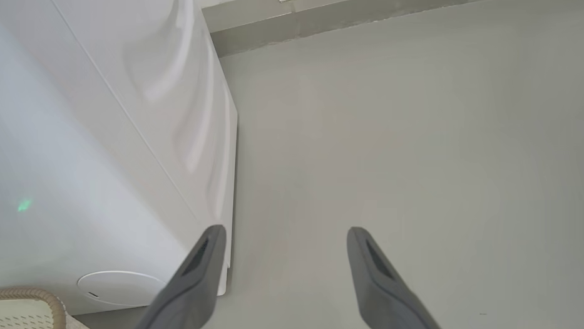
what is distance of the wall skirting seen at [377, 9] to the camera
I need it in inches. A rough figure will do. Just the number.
34
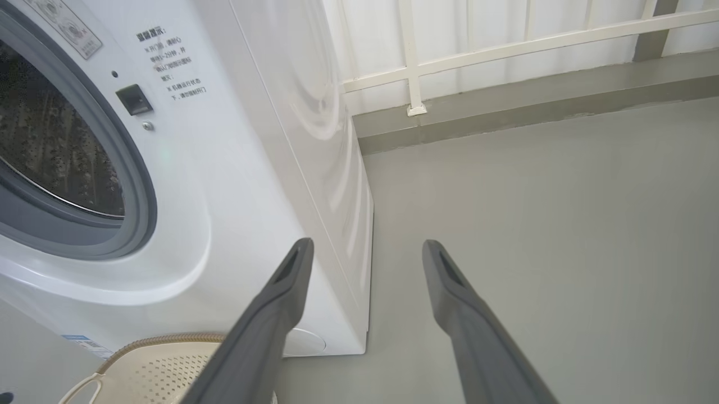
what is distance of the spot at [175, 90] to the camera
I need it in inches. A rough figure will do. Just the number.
8
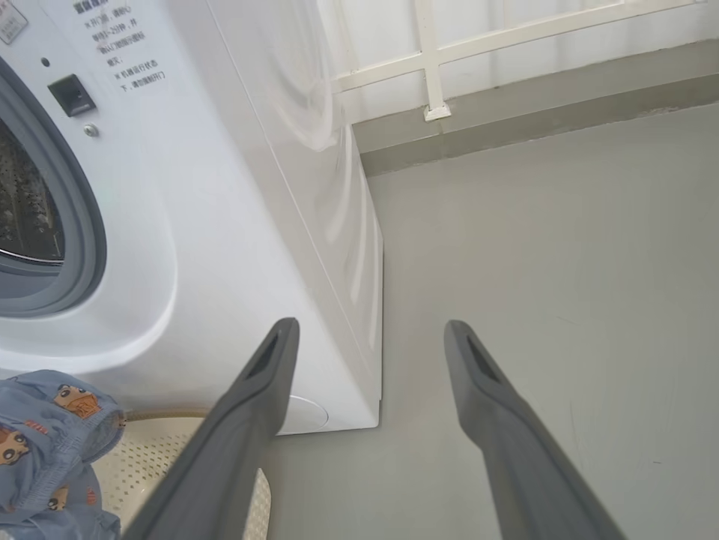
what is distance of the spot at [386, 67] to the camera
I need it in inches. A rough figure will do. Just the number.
36
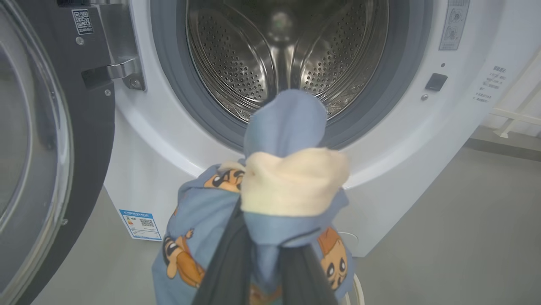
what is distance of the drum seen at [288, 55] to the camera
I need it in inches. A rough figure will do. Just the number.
21
